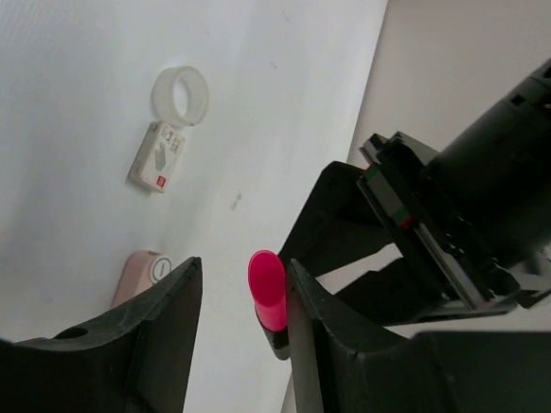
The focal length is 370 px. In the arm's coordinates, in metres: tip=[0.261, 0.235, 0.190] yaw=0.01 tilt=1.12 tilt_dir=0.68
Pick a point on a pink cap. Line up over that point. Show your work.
Pink cap: at (267, 289)
Going straight down, the gripper lands at: (18, 208)
Error right in the image ≈ 0.012 m
Error up in the image ≈ -0.014 m
Image right, in the arm's axes = (cos(yaw), sin(yaw)) = (cos(0.01), sin(0.01)) = (1.000, 0.010)
Image up, in the arm's axes = (-sin(yaw), cos(yaw)) = (-0.010, 1.000)
Move = error right * image right + error up * image up = 0.012 * (1.000, 0.010) + (-0.014) * (-0.010, 1.000) = (0.012, -0.014) m
New position = tip + move = (0.261, 0.235) + (0.012, -0.014) = (0.273, 0.221) m
Distance to move = sqrt(0.012^2 + (-0.014)^2) = 0.018 m
Lined up before moving (within 0.02 m)? 0.018 < 0.02, so yes
